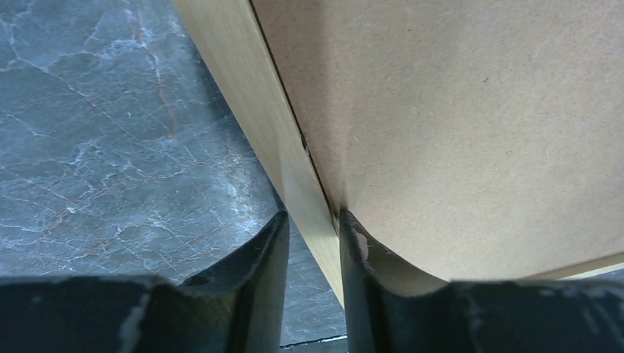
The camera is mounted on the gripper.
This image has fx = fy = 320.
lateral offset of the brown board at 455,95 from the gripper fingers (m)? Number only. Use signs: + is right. 0.051
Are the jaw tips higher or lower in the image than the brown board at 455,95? lower
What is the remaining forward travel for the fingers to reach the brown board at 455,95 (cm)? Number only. 1.3
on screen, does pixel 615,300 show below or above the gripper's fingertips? below
